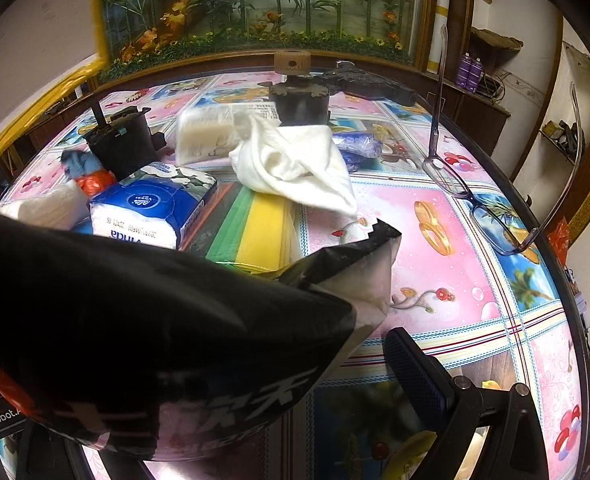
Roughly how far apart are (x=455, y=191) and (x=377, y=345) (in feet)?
0.563

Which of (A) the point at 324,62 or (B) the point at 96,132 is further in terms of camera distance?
(A) the point at 324,62

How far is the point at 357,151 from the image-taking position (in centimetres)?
18.1

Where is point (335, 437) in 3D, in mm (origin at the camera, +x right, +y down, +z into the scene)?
(19, 86, 81)

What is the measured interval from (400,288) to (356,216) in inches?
2.38

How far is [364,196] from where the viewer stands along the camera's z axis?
183 mm

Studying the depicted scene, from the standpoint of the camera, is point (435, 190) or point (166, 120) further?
point (166, 120)

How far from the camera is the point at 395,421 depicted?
0.279 feet

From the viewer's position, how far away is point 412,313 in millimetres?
122

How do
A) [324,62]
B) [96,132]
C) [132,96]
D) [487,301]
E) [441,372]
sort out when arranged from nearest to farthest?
[441,372]
[487,301]
[96,132]
[132,96]
[324,62]

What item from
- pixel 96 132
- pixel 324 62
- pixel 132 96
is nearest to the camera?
pixel 96 132

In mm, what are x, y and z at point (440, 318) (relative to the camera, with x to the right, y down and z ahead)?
(84, 43, 119)

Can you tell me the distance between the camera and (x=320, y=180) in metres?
0.132

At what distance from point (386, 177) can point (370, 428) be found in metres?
0.190

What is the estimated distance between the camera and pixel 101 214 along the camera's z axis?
0.336 ft

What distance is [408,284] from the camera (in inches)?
5.28

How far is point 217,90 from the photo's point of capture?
0.376 metres

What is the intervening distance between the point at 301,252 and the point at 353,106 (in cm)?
28.9

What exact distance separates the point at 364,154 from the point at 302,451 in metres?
0.196

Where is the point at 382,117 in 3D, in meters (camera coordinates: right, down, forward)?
(0.124, -0.173, 0.303)

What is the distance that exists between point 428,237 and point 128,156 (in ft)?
0.809

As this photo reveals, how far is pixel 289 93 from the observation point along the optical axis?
19.1cm

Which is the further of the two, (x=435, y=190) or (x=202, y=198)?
(x=435, y=190)
